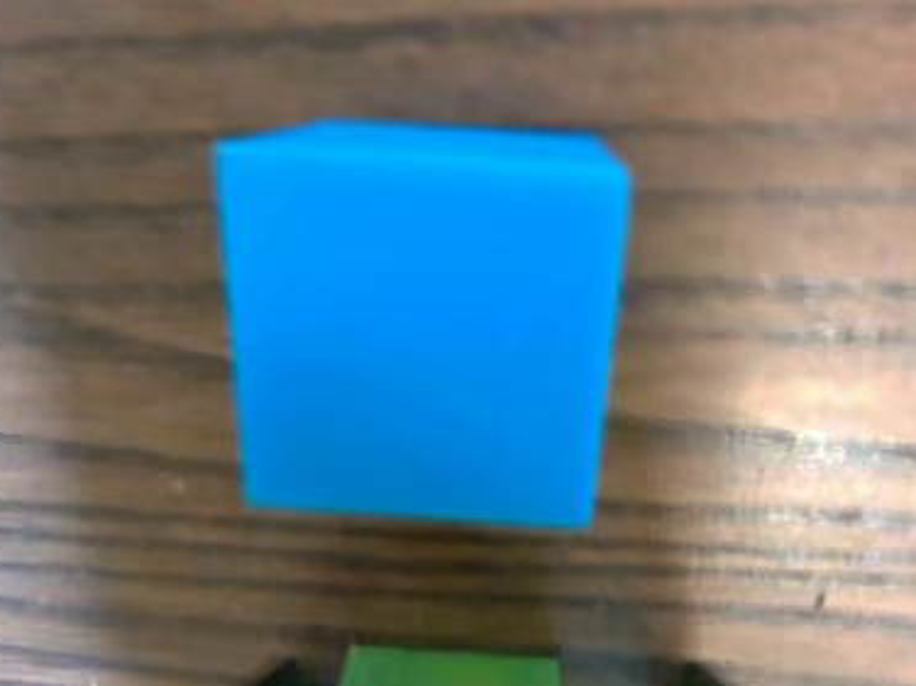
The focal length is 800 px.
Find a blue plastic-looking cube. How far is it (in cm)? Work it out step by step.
Location: (428, 240)
Endpoints: (230, 310), (613, 334)
Size in pixels = sqrt((613 - 230)^2 + (334 - 310)^2) = 384 px
True size ≈ 2.7 cm
Depth = focal length * true size / size in pixels = 800 * 2.7 / 384 = 5.6 cm
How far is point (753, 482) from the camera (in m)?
0.089
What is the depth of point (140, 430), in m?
0.089
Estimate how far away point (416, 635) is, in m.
0.098
